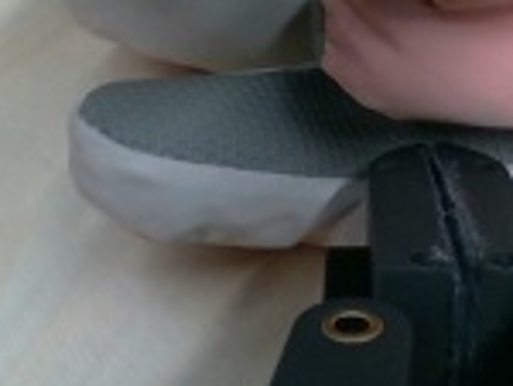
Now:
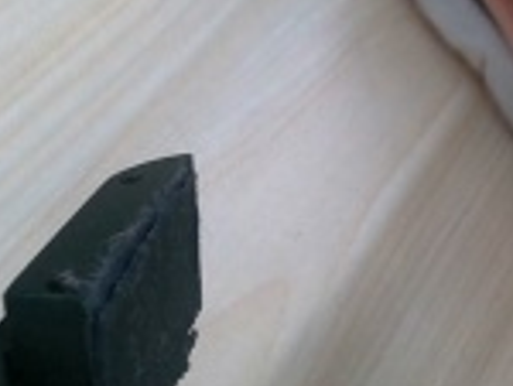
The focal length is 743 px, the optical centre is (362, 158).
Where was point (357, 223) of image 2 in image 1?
hidden
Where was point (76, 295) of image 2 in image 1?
on the gripper
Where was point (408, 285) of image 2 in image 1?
hidden
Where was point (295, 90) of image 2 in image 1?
out of view
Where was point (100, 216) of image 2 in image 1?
on the gripper
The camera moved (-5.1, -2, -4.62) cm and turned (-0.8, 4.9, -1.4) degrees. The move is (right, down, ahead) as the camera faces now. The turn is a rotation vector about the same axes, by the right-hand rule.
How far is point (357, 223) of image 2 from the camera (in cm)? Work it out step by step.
Match in image 1: hidden, so can't triangulate
Depth ≈ 17.6 cm
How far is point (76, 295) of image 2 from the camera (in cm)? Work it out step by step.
Match in image 1: it moves with the camera, so can't triangulate
Depth ≈ 6.7 cm
